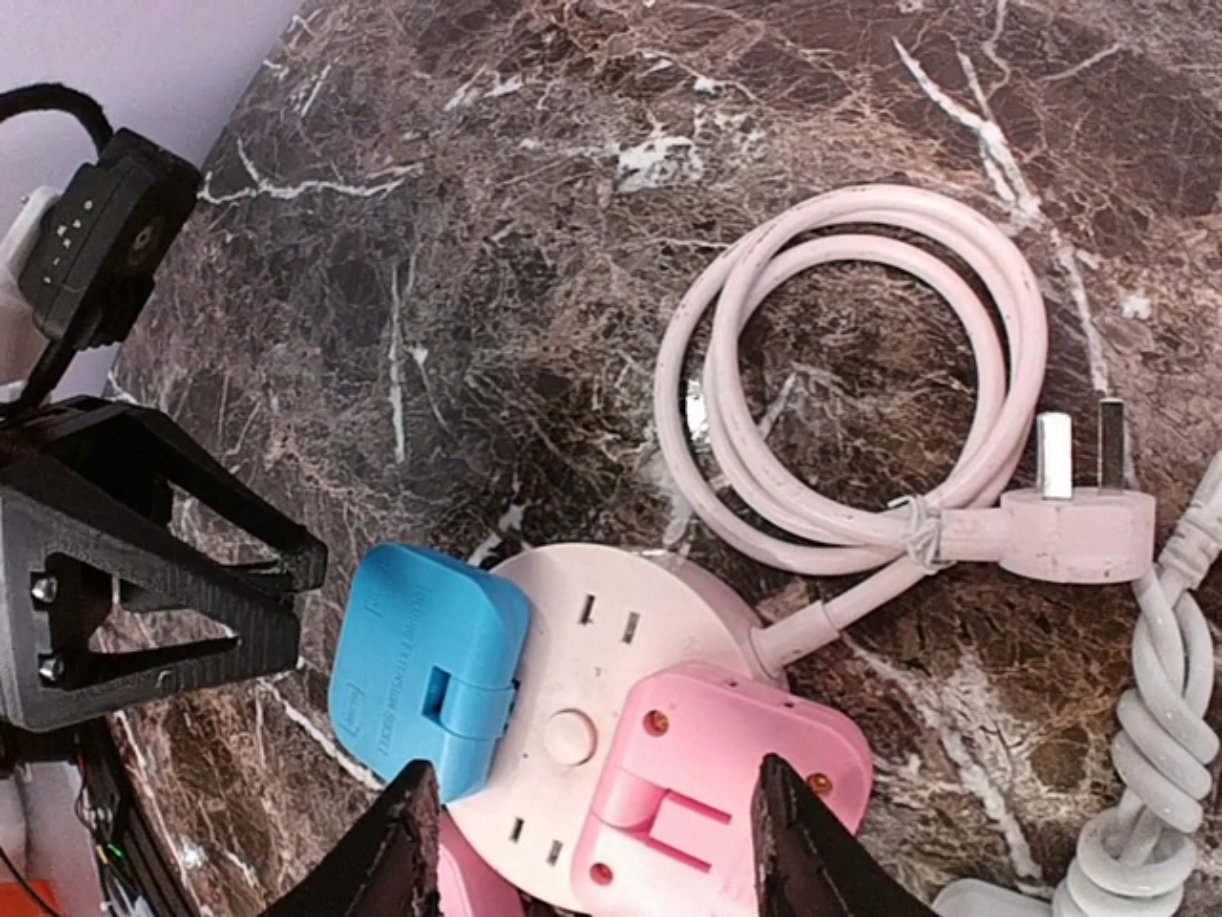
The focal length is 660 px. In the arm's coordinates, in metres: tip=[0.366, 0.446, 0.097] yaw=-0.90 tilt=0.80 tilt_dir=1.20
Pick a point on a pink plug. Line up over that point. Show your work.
Pink plug: at (663, 845)
Where the gripper would land: (677, 748)
Error right in the picture ≈ -0.004 m
Error up in the picture ≈ -0.023 m
Picture right, in the arm's axes = (cos(yaw), sin(yaw)) = (cos(-0.90), sin(-0.90)) = (0.622, -0.783)
Picture up, in the arm's axes = (-sin(yaw), cos(yaw)) = (0.783, 0.622)
Move = error right × picture right + error up × picture up = -0.004 × (0.622, -0.783) + (-0.023) × (0.783, 0.622) = (-0.020, -0.011) m
New position = tip + move = (0.366, 0.446) + (-0.020, -0.011) = (0.346, 0.435) m
Length of the move = √((-0.020)² + (-0.011)²) = 0.023 m
Already lined up (within 0.02 m)? 0.023 ≥ 0.02, so no
